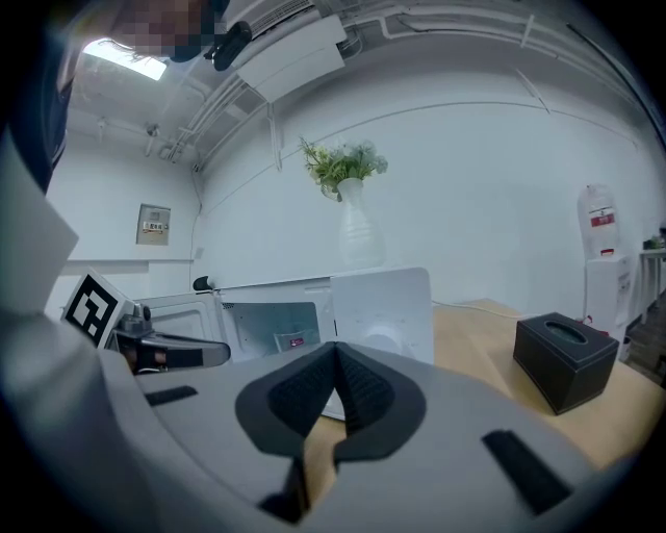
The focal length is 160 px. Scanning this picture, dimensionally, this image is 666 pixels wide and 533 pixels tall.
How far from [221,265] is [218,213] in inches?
28.54

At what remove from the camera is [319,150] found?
311 millimetres

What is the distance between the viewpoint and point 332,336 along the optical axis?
202 millimetres

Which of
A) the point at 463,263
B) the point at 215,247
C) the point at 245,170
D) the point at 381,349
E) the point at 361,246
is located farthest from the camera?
the point at 215,247

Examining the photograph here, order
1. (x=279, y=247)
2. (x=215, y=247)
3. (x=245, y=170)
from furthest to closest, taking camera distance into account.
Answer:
(x=215, y=247)
(x=245, y=170)
(x=279, y=247)

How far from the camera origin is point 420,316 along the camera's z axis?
126mm

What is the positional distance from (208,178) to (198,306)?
2894 millimetres

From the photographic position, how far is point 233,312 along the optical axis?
0.358 meters

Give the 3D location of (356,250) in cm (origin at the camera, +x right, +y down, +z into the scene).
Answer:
(4.1, -3.3, 31.7)

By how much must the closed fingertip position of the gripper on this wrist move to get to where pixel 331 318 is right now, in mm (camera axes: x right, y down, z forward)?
(1, 15, 95)

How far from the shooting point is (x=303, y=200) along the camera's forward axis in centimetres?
118.9

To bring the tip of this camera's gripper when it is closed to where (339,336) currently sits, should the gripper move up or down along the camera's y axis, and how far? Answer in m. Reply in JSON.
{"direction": "down", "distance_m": 0.023}

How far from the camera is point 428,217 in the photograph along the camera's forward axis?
2.751 feet

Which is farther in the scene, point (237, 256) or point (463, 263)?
point (237, 256)

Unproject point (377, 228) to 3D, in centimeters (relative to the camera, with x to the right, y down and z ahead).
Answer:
(8.8, -8.2, 32.7)

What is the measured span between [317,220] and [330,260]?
1.054ft

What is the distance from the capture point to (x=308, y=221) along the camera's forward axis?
1.165 meters

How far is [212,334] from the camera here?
0.301 metres

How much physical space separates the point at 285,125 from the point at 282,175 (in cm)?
68.4

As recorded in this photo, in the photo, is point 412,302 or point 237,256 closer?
point 412,302

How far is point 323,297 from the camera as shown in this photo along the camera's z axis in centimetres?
20.5

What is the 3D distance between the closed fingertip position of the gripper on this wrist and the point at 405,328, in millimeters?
74

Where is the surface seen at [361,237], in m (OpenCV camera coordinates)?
(0.052, -0.058, 0.315)

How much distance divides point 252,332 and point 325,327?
1.098ft

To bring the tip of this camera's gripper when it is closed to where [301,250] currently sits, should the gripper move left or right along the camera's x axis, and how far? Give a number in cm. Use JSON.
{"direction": "left", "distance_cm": 26.3}

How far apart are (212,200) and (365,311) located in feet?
8.864

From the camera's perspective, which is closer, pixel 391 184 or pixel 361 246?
pixel 361 246
